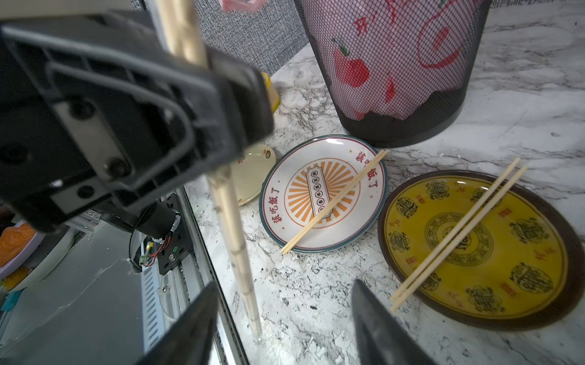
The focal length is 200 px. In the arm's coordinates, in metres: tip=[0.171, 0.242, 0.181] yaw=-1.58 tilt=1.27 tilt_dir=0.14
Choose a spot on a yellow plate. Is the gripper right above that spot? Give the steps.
Yellow plate: pixel (522, 284)
Where the gripper would land: (357, 346)
Offset right in the image ~ 0.149 m
Offset up in the image ~ 0.033 m
Image right, in the arm's axes = (cos(yaw), sin(yaw)) = (cos(-1.58), sin(-1.58)) = (-0.009, -1.000)
Image up, in the arm's axes = (-sin(yaw), cos(yaw)) = (1.000, -0.009)
Move = offset right * image right + offset up * image up = 0.149 * (-0.009, -1.000) + 0.033 * (1.000, -0.009) = (0.032, -0.149) m
New position = tip + move = (0.171, 0.242) + (0.032, -0.149) = (0.203, 0.093) m
Length of the move = sqrt(0.032**2 + (-0.149)**2) = 0.152 m
Lined up (within 0.02 m)? 0.152 >= 0.02, so no
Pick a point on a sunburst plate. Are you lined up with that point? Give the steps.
Sunburst plate: pixel (278, 202)
Where the gripper would land: (357, 346)
Offset right in the image ~ -0.088 m
Offset up in the image ~ 0.186 m
Image right, in the arm's axes = (cos(yaw), sin(yaw)) = (cos(-1.58), sin(-1.58)) = (-0.009, -1.000)
Image up, in the arm's axes = (-sin(yaw), cos(yaw)) = (1.000, -0.009)
Move = offset right * image right + offset up * image up = -0.088 * (-0.009, -1.000) + 0.186 * (1.000, -0.009) = (0.187, 0.086) m
New position = tip + move = (0.171, 0.242) + (0.187, 0.086) = (0.358, 0.328) m
Length of the move = sqrt(0.187**2 + 0.086**2) = 0.206 m
Lined up (within 0.02 m)? 0.206 >= 0.02, so no
